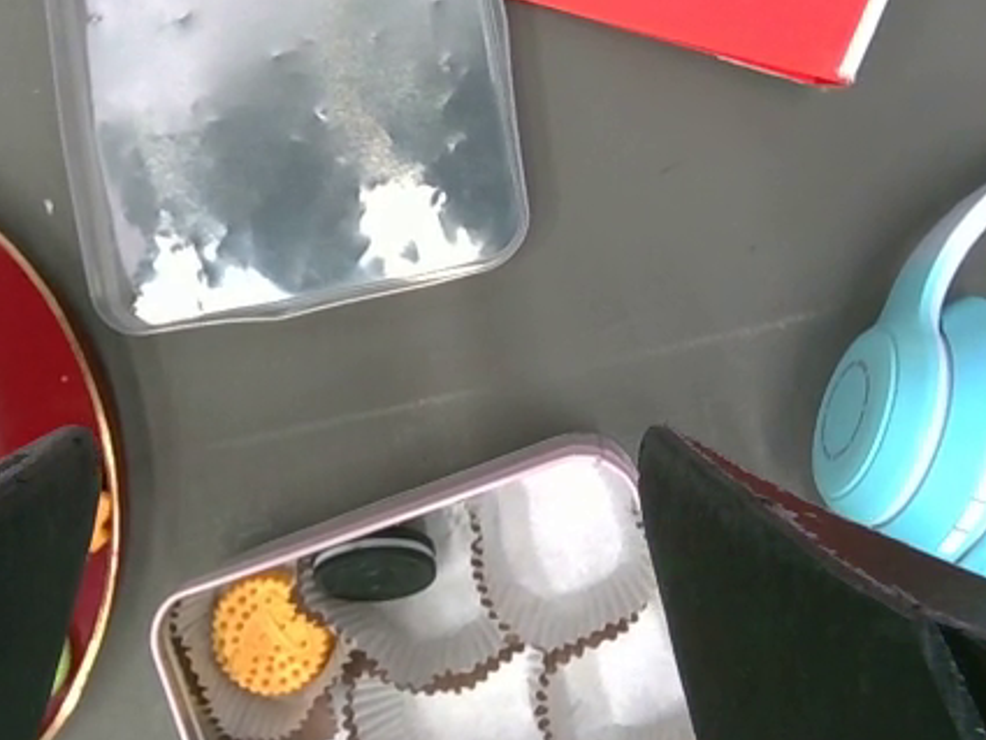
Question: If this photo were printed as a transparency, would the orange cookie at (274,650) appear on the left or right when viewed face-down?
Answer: right

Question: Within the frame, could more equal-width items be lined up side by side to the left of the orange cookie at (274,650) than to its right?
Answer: no

